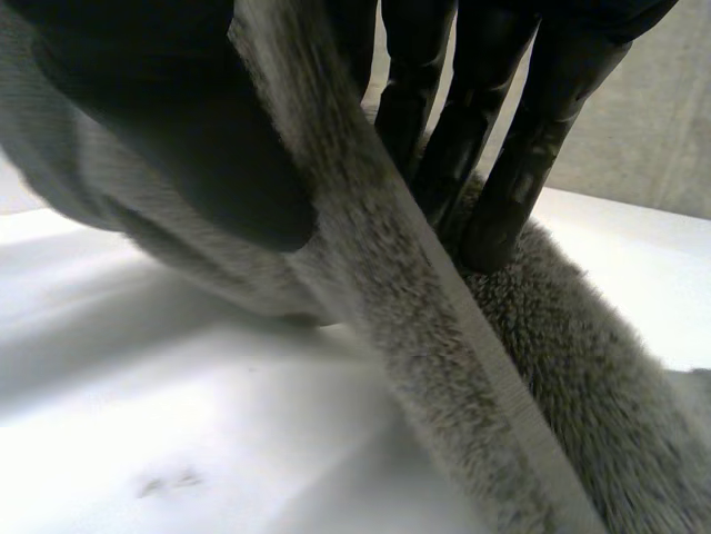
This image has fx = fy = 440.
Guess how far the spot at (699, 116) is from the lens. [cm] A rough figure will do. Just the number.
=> 55
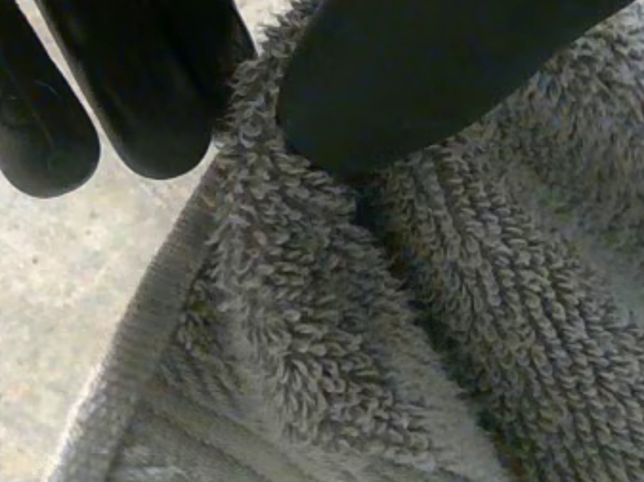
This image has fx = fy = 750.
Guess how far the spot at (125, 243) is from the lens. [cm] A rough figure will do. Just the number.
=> 72
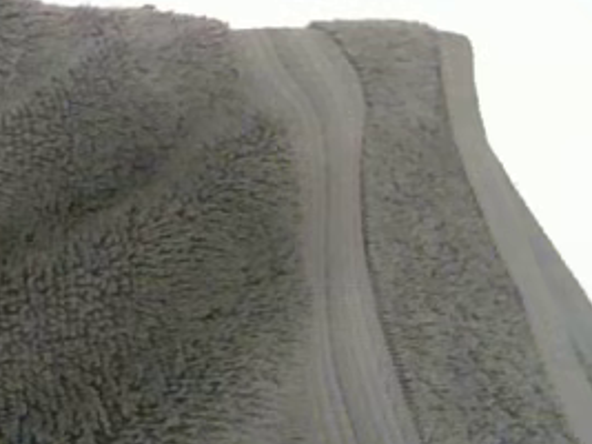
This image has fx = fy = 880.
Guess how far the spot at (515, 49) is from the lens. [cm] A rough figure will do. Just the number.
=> 47
